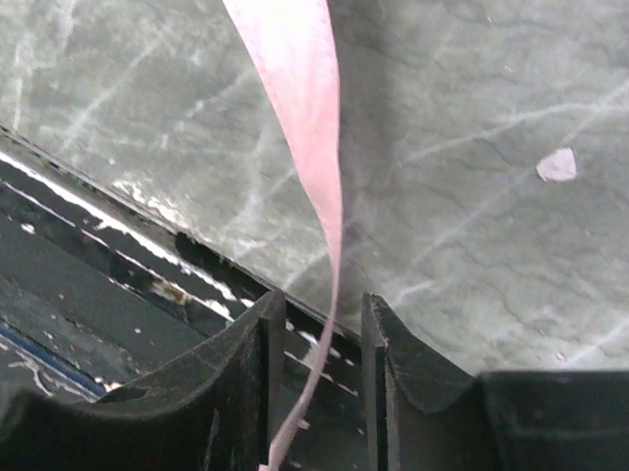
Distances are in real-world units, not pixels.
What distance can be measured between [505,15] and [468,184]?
46 mm

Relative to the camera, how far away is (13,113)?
0.176 metres

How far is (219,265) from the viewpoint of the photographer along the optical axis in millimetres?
164

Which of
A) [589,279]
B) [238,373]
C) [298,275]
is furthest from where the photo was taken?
[298,275]

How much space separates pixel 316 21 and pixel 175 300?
10.0 cm

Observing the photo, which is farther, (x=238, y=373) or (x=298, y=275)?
(x=298, y=275)

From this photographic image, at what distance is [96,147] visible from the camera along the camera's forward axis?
169 millimetres

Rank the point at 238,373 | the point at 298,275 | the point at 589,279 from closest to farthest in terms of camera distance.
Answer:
the point at 238,373 → the point at 589,279 → the point at 298,275

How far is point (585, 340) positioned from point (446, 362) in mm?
71

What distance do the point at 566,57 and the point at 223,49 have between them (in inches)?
3.86

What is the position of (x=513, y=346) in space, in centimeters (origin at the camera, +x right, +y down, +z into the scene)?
(5.9, 3.3, 14.2)

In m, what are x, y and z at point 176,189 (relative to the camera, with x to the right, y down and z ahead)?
(-0.045, -0.015, 0.164)

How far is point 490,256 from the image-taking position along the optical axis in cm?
14.0

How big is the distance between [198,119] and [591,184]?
0.385ft

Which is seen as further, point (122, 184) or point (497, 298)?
point (122, 184)

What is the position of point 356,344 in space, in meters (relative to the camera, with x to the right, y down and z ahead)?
(0.013, 0.035, 0.155)

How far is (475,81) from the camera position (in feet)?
0.442

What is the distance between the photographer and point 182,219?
0.165 m

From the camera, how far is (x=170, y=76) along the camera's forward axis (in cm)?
15.8

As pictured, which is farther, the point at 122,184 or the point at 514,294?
the point at 122,184

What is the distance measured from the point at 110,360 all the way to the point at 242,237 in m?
0.069

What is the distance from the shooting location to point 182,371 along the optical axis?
3.48 inches

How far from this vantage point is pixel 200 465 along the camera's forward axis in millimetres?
62
